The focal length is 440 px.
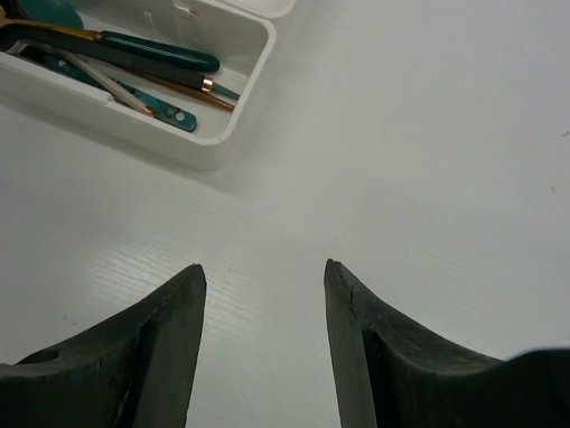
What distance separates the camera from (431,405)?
4.9 centimetres

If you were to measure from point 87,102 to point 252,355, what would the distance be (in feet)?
0.60

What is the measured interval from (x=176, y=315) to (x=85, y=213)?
0.701 feet

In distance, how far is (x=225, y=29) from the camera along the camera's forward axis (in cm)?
29.9

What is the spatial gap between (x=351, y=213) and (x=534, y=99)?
0.18m

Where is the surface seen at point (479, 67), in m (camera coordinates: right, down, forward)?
(0.157, -0.118, 0.358)

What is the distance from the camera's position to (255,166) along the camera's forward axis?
1.032 feet

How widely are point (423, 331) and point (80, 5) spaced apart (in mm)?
349

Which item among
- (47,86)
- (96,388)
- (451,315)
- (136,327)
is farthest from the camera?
(451,315)

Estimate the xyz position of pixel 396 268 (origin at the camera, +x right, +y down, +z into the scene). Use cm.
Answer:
(7.6, 3.7, 30.0)

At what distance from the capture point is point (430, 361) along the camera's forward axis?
0.233 ft

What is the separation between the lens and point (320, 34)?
355 millimetres

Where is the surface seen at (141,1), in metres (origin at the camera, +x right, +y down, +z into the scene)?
(-0.098, -0.145, 0.300)

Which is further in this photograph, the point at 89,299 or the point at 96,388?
the point at 89,299

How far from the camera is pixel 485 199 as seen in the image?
12.65 inches

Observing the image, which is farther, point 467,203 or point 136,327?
point 467,203

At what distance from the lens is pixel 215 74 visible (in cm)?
32.9

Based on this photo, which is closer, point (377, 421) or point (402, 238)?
point (377, 421)

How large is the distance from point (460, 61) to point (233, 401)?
0.31 meters

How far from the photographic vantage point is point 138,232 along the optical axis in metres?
0.29

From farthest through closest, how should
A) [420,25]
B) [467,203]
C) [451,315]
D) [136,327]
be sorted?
[420,25]
[467,203]
[451,315]
[136,327]

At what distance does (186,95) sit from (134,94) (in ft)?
0.12

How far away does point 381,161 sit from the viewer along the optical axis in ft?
1.06
